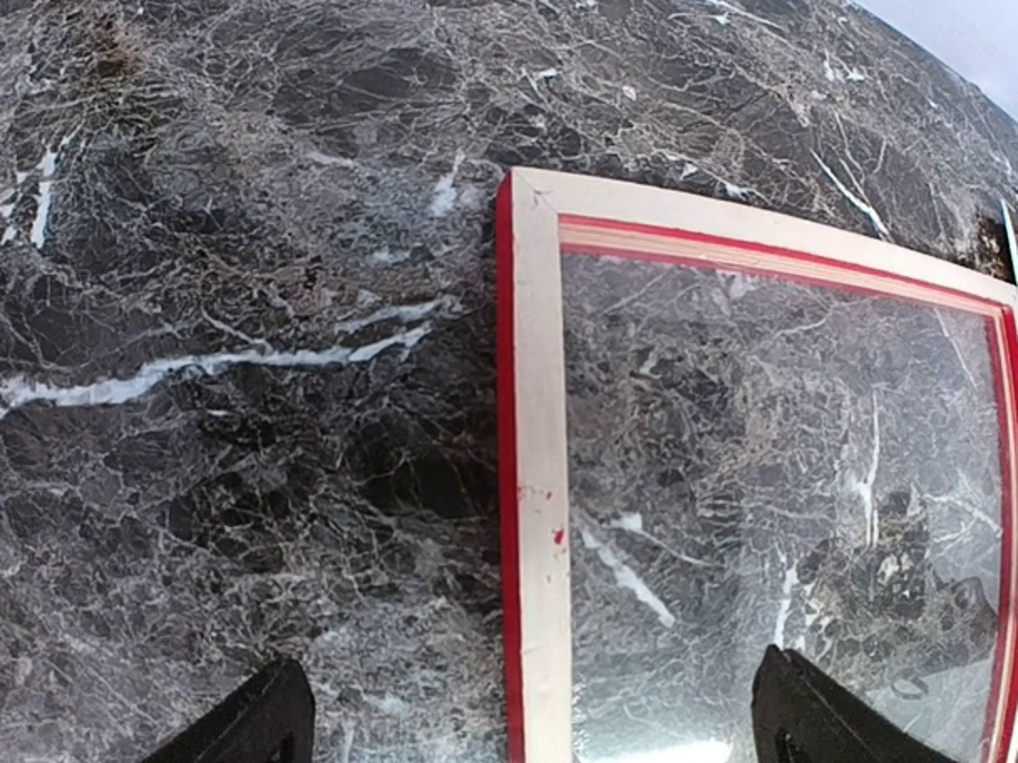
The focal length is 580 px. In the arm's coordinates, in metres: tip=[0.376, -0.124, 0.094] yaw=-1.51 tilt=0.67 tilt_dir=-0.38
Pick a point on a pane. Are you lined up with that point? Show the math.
Pane: pixel (787, 447)
Spot straight below the gripper: (451, 610)
Offset right in the picture ≈ 0.134 m
Offset up in the picture ≈ 0.050 m
Picture right, in the arm's axes = (cos(yaw), sin(yaw)) = (cos(-1.51), sin(-1.51)) = (0.061, -0.998)
Picture up, in the arm's axes = (-sin(yaw), cos(yaw)) = (0.998, 0.061)
Move = offset right · picture right + offset up · picture up = 0.134 · (0.061, -0.998) + 0.050 · (0.998, 0.061) = (0.058, -0.131) m
New position = tip + move = (0.376, -0.124) + (0.058, -0.131) = (0.434, -0.255) m
Length of the move = √(0.058² + (-0.131)²) = 0.143 m
Lined up (within 0.02 m)? 0.143 ≥ 0.02, so no
